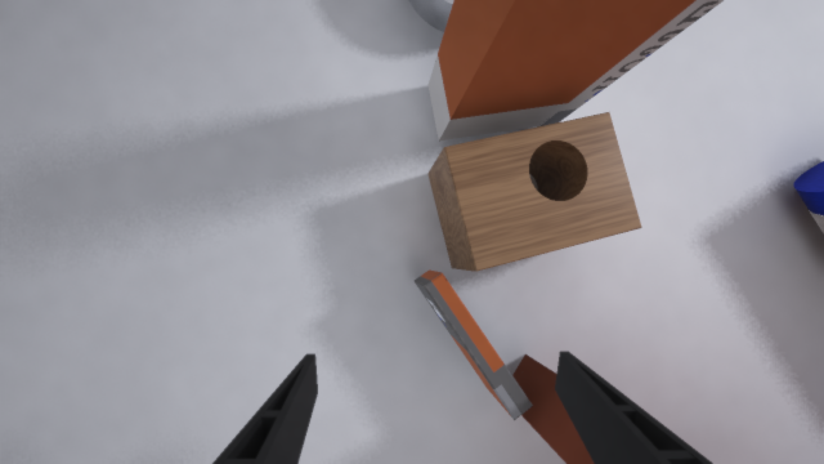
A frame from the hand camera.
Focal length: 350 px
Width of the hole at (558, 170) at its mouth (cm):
2.6 cm
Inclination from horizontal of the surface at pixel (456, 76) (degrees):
90 deg
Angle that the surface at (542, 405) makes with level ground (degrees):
90 deg
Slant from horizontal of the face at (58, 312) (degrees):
0 deg
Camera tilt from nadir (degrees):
7 deg
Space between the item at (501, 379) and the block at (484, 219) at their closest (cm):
1.0 cm
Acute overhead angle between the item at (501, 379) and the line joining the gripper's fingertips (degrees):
56 deg
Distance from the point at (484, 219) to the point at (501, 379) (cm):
6.6 cm
